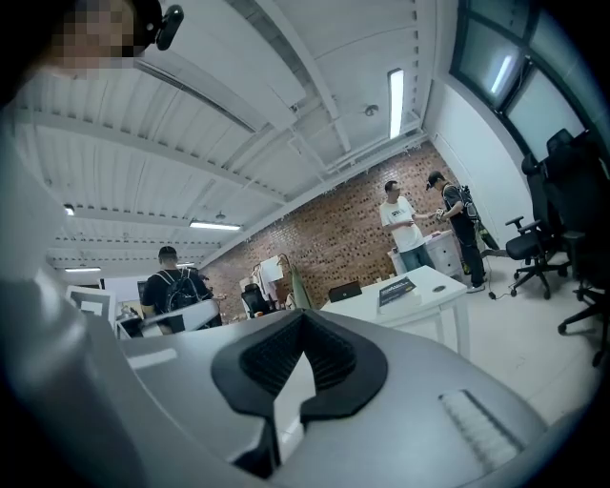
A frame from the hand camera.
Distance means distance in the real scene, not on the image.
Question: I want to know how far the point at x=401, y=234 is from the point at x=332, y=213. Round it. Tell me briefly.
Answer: About 5 ft, straight-line.

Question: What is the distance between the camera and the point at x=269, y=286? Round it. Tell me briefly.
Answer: 10 ft from the camera.

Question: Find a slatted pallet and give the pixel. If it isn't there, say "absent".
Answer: absent

